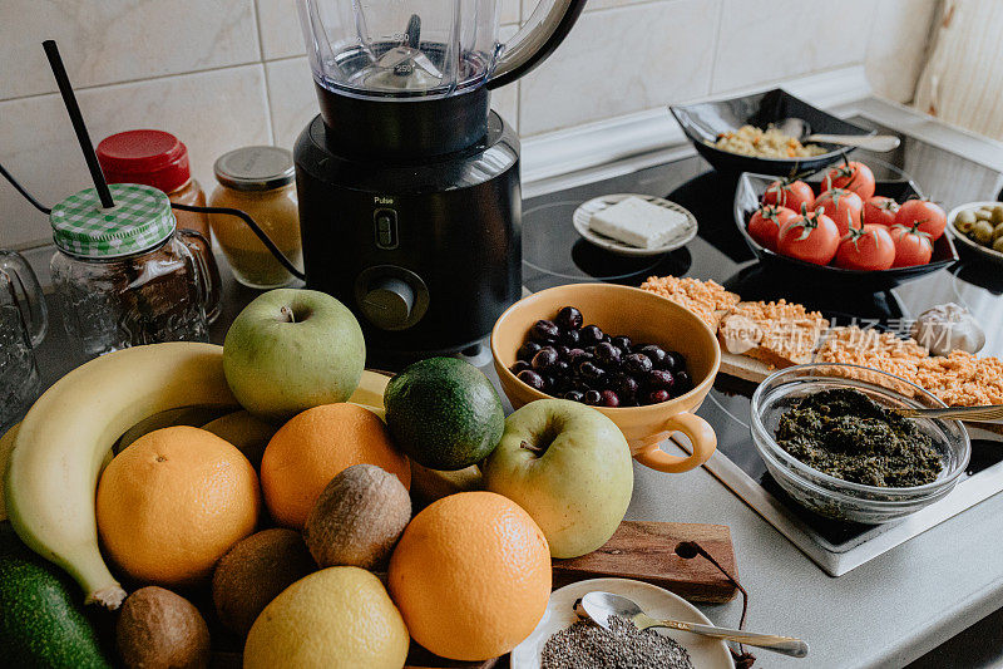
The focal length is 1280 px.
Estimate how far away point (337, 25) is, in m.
0.867
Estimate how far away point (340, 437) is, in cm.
69.5
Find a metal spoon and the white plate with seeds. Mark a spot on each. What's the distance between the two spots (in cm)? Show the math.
Metal spoon: pixel (643, 621), depth ~ 69.7 cm
White plate with seeds: pixel (643, 599), depth ~ 71.2 cm
Gap across the image ~ 0.9 cm
Depth gap = 71.2 - 69.7 = 1.5 cm
Total distance = sqrt(gap across the image**2 + depth gap**2) = sqrt(0.9**2 + 1.5**2) = 1.7 cm
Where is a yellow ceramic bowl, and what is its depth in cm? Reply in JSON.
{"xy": [637, 326], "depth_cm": 86.7}
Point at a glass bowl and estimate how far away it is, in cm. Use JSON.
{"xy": [838, 488], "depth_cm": 75.7}
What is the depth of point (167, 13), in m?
0.924
